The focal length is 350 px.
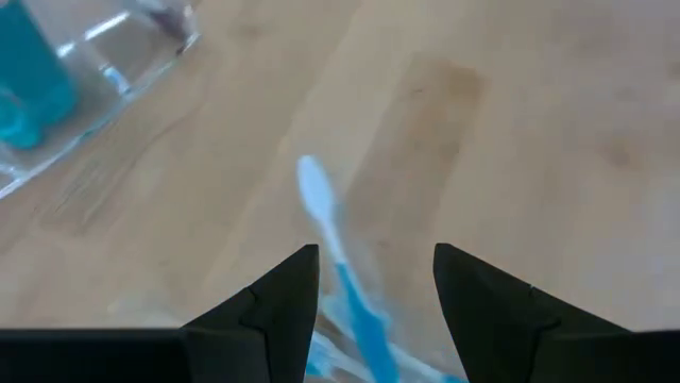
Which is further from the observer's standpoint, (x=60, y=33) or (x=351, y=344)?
(x=60, y=33)

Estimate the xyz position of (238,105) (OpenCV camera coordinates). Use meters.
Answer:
(-0.059, -0.051, 0.196)

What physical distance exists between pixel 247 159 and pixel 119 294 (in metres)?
0.089

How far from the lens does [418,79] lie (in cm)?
20.6

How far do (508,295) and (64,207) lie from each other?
20.3 centimetres

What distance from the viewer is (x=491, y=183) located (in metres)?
0.187

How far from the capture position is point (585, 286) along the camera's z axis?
0.171m

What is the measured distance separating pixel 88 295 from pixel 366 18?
217mm

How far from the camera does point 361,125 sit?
19.5cm

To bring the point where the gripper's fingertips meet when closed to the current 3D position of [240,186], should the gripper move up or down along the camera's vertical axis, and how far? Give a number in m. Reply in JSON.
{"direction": "up", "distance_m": 0.023}

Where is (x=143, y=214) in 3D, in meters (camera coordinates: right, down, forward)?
(-0.101, 0.010, 0.173)

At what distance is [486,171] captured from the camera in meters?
0.189

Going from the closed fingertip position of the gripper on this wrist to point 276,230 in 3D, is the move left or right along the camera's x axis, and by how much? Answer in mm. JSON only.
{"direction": "left", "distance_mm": 43}

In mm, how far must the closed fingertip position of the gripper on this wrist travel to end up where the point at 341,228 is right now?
67

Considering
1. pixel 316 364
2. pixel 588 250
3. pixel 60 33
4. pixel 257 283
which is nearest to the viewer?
pixel 257 283

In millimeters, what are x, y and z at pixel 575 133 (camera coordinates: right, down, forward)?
(136, -36, 199)

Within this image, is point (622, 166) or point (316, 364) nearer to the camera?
point (316, 364)

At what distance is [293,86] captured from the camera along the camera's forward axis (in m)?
0.201

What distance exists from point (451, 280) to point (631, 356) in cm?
5.1

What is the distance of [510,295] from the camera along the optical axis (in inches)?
2.73

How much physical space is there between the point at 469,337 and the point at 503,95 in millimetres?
169

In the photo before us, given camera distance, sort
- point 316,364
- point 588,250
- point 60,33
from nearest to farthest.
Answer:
1. point 316,364
2. point 588,250
3. point 60,33

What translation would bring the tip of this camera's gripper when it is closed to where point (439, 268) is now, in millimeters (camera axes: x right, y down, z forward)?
(18, 2, -9)

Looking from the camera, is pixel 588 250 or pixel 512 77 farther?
pixel 512 77

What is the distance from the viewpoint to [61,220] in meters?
0.170

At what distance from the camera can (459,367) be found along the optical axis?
0.515 ft

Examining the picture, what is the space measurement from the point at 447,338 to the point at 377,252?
0.052 metres
